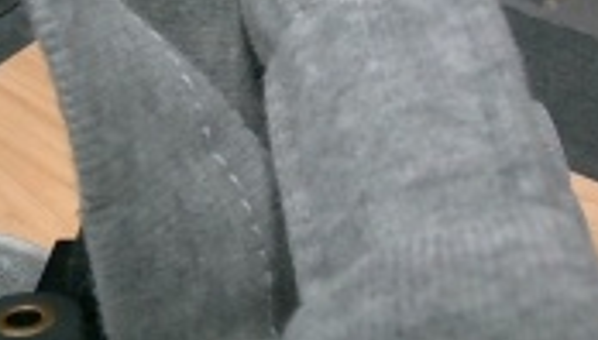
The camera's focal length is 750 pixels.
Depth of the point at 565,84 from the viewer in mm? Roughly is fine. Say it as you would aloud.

One thousand three hundred eighty-four millimetres.

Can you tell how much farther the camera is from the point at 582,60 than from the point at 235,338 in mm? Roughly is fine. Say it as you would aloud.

One thousand three hundred forty-eight millimetres.

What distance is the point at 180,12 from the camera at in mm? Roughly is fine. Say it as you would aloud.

Eighty-one millimetres.

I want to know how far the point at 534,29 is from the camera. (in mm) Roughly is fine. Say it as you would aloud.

One thousand five hundred two millimetres.

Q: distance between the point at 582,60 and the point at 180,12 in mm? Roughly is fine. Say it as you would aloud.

One thousand four hundred fifty-seven millimetres.

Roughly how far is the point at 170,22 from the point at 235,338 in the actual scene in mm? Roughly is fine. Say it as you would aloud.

Thirty-five millimetres.

